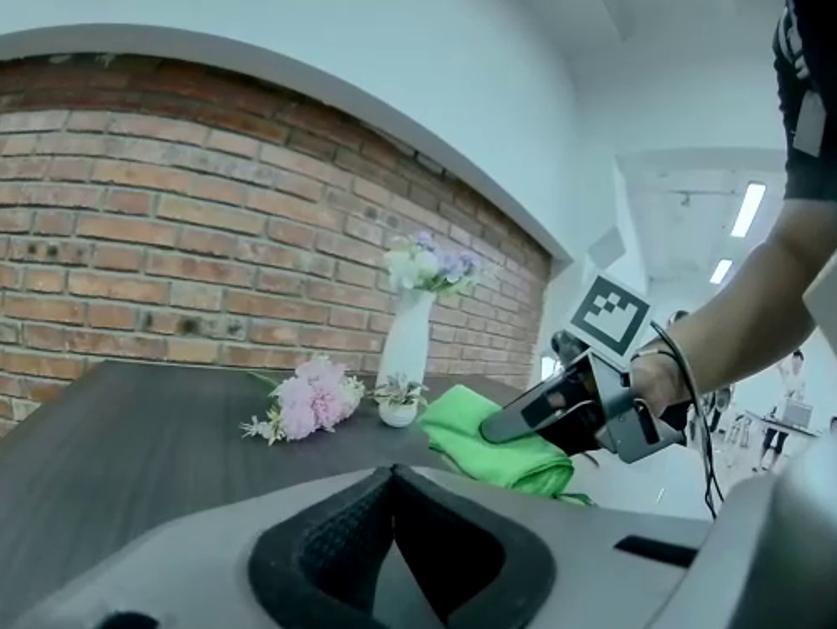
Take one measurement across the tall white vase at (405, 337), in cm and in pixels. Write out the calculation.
Physical span ≈ 7.9 cm
Opposite edges: (388, 334), (427, 342)
Apparent span = √((427 − 388)² + (342 − 334)²) = 40 px
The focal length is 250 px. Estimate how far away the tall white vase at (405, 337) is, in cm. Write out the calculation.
Distance = focal length × physical span / apparent span = 250 × 7.9 / 40 = 49.4 cm
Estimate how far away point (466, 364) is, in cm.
95.7
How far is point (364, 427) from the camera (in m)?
0.38
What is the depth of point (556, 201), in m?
0.93
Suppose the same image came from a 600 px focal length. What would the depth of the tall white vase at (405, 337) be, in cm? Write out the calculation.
Distance = focal length × physical span / apparent span = 600 × 7.9 / 40 = 118.5 cm
